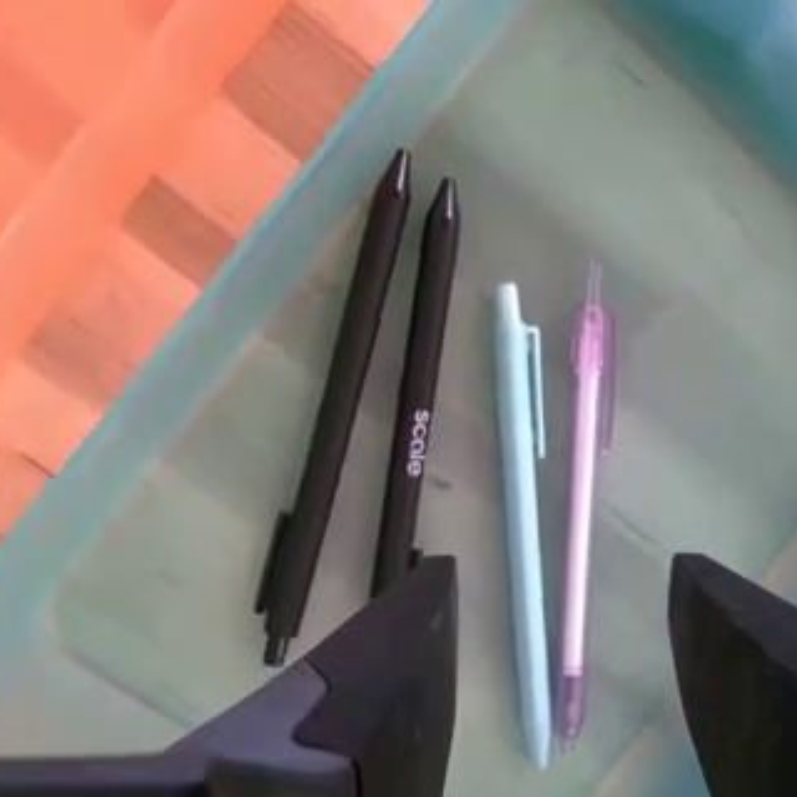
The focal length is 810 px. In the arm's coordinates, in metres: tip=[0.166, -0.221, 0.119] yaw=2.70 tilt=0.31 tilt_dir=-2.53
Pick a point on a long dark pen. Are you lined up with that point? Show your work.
Long dark pen: at (302, 521)
Where the gripper would land: (463, 473)
Gap right in the image ≈ -0.046 m
Gap up in the image ≈ -0.012 m
Image right, in the arm's axes = (cos(yaw), sin(yaw)) = (cos(2.70), sin(2.70)) = (-0.904, 0.427)
Image up, in the arm's axes = (-sin(yaw), cos(yaw)) = (-0.427, -0.904)
Move = gap right · image right + gap up · image up = -0.046 · (-0.904, 0.427) + (-0.012) · (-0.427, -0.904) = (0.047, -0.009) m
New position = tip + move = (0.166, -0.221) + (0.047, -0.009) = (0.213, -0.230) m
Length of the move = √(0.047² + (-0.009)²) = 0.048 m
Lined up (within 0.02 m)? 0.048 ≥ 0.02, so no
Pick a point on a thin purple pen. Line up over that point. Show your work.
Thin purple pen: at (596, 327)
Where the gripper would land: (463, 473)
Gap right in the image ≈ 0.039 m
Gap up in the image ≈ 0.043 m
Image right, in the arm's axes = (cos(yaw), sin(yaw)) = (cos(2.70), sin(2.70)) = (-0.904, 0.427)
Image up, in the arm's axes = (-sin(yaw), cos(yaw)) = (-0.427, -0.904)
Move = gap right · image right + gap up · image up = 0.039 · (-0.904, 0.427) + 0.043 · (-0.427, -0.904) = (-0.054, -0.022) m
New position = tip + move = (0.166, -0.221) + (-0.054, -0.022) = (0.112, -0.243) m
Length of the move = √((-0.054)² + (-0.022)²) = 0.058 m
Already lined up (within 0.02 m)? 0.058 ≥ 0.02, so no
